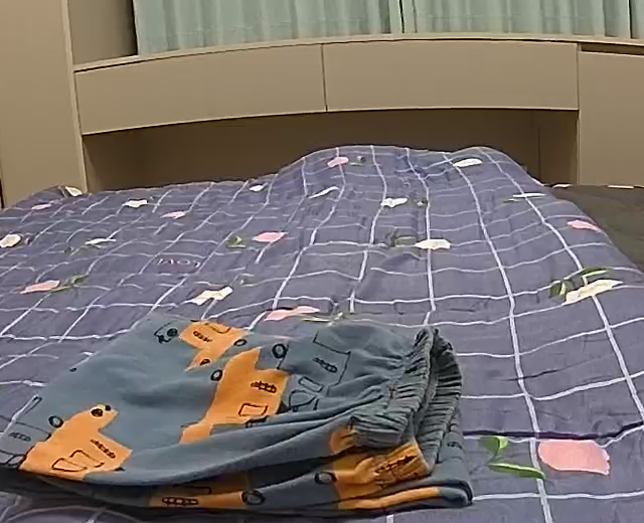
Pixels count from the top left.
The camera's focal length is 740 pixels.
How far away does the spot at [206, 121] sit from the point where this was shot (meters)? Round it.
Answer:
2.0 meters
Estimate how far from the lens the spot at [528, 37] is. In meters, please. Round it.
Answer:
1.9 meters
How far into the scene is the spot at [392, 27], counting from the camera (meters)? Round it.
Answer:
2.4 meters
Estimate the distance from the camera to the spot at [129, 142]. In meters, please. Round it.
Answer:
2.2 meters
